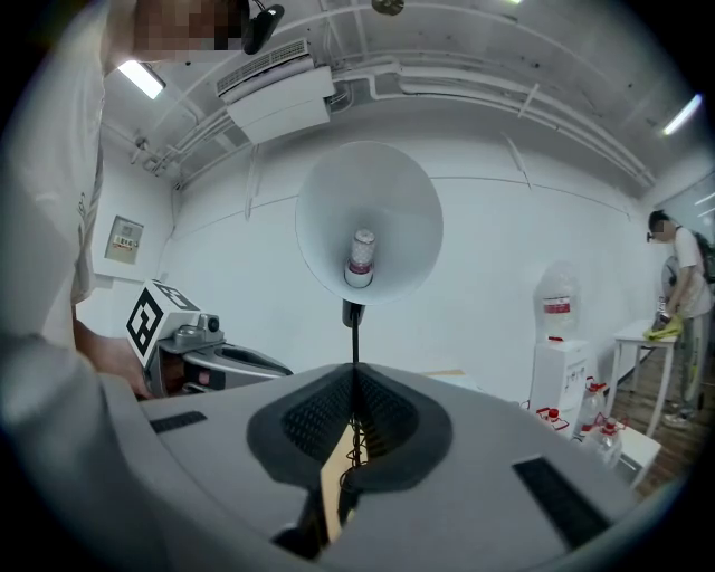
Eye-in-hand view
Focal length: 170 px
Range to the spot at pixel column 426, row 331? The z-distance from the camera to the spot at pixel column 426, row 331 is 99.9 cm.
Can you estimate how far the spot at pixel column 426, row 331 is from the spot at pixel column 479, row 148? distance from the spot at pixel column 479, row 148 to the spot at pixel column 426, row 331 is roughly 170.6 cm
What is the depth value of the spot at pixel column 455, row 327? The z-distance from the camera to the spot at pixel column 455, row 327 is 96.8 cm.
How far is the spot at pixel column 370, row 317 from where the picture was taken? The depth of the spot at pixel column 370, row 317 is 107.5 cm.
